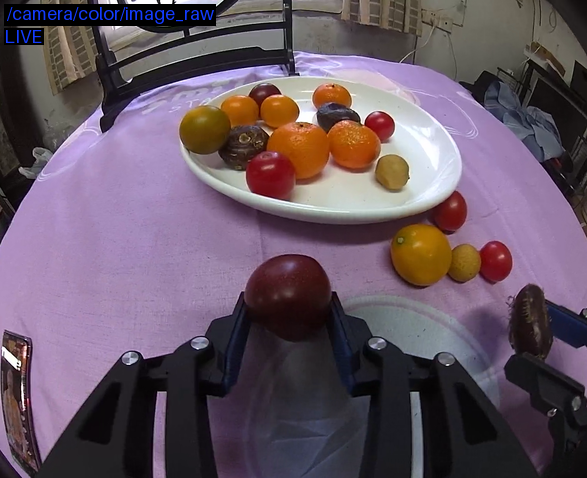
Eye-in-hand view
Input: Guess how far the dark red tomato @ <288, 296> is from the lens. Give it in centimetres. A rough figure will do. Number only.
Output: 9
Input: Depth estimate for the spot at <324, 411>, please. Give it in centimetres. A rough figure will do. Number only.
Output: 10
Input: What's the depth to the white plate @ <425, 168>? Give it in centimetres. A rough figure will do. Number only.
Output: 18
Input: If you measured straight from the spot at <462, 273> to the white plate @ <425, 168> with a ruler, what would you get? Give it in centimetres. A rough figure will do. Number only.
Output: 11
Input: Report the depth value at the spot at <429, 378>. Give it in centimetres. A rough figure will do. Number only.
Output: 6
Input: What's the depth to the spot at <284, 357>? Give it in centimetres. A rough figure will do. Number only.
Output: 11
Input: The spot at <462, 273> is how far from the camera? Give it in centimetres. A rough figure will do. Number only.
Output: 12
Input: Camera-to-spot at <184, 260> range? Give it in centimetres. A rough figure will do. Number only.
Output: 14
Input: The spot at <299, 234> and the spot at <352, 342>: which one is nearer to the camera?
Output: spot at <352, 342>
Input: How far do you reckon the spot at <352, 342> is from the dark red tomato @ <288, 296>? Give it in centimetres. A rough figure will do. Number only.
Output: 3
